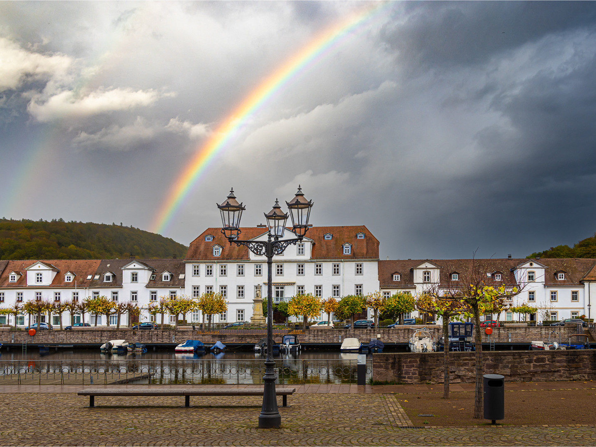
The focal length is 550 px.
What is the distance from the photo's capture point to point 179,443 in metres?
11.3

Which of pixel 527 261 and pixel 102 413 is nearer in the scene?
pixel 102 413

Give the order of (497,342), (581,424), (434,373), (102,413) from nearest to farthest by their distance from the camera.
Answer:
(581,424) < (102,413) < (434,373) < (497,342)

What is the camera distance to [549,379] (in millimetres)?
19223

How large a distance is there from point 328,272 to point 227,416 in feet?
189

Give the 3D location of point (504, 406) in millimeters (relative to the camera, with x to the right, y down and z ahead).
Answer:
(5166, 4589, 13476)

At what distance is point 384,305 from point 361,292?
27.8ft

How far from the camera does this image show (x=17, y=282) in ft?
255

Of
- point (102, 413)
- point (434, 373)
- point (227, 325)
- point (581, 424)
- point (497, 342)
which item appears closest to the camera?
point (581, 424)

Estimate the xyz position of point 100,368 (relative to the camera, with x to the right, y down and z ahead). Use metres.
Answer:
(-12.24, 9.03, 34.56)

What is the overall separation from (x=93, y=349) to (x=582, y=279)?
58272mm

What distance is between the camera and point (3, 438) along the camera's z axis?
12104 mm

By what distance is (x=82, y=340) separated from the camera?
61.2m

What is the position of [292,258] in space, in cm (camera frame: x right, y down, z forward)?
(-72, 459, 7247)

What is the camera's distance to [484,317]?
2723 inches

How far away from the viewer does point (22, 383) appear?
22367mm

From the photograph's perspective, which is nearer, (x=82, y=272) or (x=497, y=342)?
(x=497, y=342)

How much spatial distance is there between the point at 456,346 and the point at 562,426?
3701cm

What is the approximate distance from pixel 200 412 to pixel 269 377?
350 cm

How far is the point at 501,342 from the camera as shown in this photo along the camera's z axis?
182ft

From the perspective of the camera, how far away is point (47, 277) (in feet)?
253

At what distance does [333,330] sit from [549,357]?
40.1 metres

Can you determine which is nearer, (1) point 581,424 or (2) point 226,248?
(1) point 581,424
